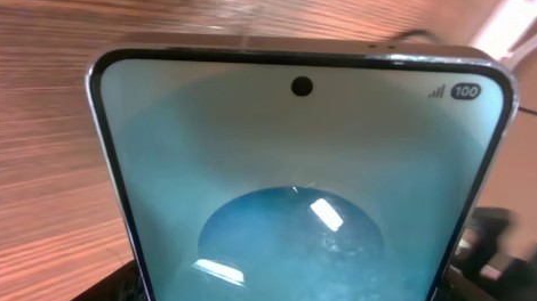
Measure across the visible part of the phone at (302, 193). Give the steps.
Real size ≈ 7.2 cm
Endpoints: (118, 193), (477, 193)
Apparent size = 477 − 118 = 359 px
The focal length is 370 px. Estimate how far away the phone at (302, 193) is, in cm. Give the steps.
Distance = focal length × real size / apparent size = 370 × 7.2 / 359 = 7.4 cm
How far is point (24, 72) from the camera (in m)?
0.128
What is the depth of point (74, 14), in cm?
12.6
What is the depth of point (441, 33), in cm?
34.2
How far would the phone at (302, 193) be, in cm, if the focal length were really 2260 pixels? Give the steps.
Distance = focal length × real size / apparent size = 2260 × 7.2 / 359 = 45.3 cm
